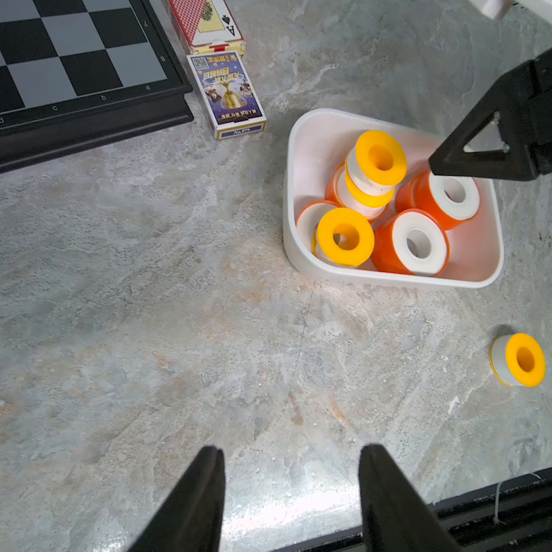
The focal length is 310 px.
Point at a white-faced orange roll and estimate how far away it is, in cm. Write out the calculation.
Position in the image: (410, 238)
Opposite edges: (408, 274), (414, 209)
Apparent size = √((414 − 408)² + (274 − 209)²) = 65 px
Real size ≈ 7.0 cm
Depth = focal length × real size ÷ apparent size = 310 × 7.0 ÷ 65 = 33.4 cm
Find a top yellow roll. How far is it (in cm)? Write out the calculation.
Position in the image: (382, 162)
Opposite edges: (359, 137), (402, 179)
Apparent size = √((402 − 359)² + (179 − 137)²) = 60 px
Real size ≈ 6.0 cm
Depth = focal length × real size ÷ apparent size = 310 × 6.0 ÷ 60 = 31.0 cm
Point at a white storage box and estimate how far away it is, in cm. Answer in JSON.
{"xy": [327, 131], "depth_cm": 33.9}
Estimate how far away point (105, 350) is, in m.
0.269
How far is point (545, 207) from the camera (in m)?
0.461
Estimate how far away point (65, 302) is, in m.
0.269
